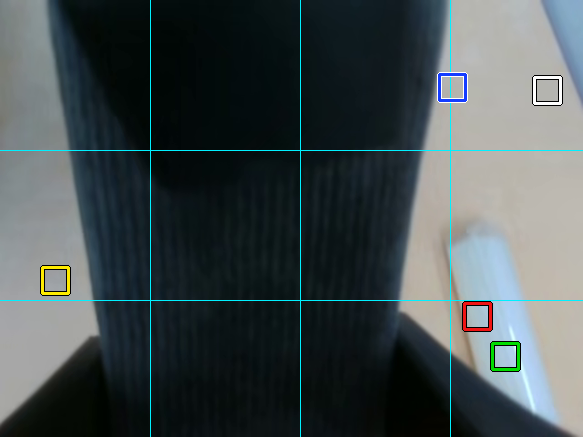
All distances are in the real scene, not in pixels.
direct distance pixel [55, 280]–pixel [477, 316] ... 12.8 inches
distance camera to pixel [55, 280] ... 15.3 inches
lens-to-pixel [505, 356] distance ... 17.9 inches
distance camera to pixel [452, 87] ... 22.0 inches
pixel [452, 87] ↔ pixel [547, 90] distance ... 4.6 inches
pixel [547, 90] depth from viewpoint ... 23.5 inches
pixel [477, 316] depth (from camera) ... 18.2 inches
